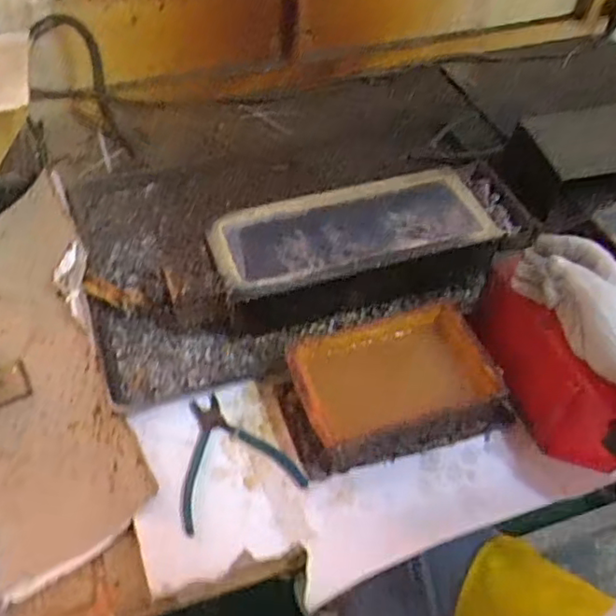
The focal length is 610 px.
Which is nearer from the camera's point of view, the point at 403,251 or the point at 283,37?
the point at 403,251

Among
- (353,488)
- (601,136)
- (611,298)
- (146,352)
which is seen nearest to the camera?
(611,298)

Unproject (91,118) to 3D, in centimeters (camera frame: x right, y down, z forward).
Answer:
(-38.3, -33.6, 108.1)

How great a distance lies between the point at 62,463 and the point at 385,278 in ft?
1.398

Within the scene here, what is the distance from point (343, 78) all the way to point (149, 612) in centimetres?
97.5

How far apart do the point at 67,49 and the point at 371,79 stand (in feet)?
1.813

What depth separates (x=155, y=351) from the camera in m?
0.724

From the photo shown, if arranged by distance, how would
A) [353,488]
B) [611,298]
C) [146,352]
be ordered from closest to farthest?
[611,298] < [353,488] < [146,352]

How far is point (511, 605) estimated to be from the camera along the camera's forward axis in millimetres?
602

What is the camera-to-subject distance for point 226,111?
106.9 cm

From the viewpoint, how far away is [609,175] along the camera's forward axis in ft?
2.868

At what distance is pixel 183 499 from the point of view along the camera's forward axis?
612mm

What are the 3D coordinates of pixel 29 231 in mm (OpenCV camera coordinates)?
(-376, -104, 823)

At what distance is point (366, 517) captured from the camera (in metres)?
0.598

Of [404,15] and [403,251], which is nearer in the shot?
[403,251]

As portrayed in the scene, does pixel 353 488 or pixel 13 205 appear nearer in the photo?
pixel 353 488

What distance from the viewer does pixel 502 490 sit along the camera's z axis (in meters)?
0.618

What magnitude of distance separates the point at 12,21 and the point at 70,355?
22.80 inches

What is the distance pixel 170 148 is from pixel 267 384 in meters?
0.557

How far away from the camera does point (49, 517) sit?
0.680 meters

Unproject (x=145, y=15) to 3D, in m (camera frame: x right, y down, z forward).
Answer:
(-0.293, -0.526, 1.097)

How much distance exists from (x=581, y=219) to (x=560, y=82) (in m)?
0.528

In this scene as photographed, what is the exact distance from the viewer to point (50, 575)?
1.892ft
